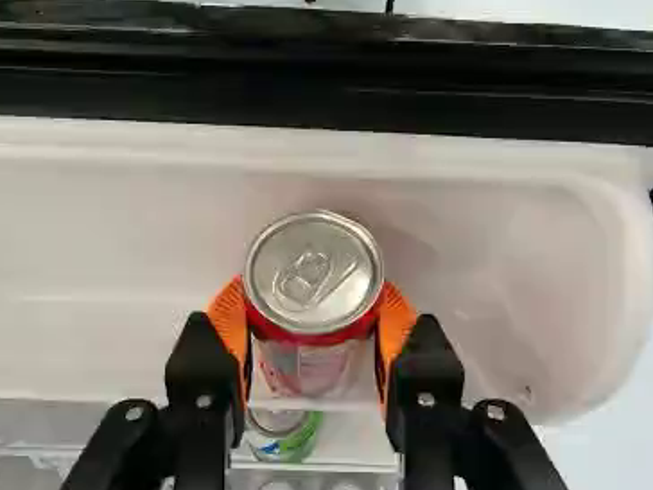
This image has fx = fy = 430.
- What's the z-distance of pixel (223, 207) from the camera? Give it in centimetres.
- The camera is 18.2 centimetres from pixel (223, 207).
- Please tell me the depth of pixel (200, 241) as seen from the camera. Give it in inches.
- Close to 8.0 inches.
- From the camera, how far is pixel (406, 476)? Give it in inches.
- I'd estimate 4.3 inches.
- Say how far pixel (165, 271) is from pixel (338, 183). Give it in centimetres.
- Somewhere around 11.4 centimetres.
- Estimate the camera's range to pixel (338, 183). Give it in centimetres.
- Somewhere near 16.7 centimetres.
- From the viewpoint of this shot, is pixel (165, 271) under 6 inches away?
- no
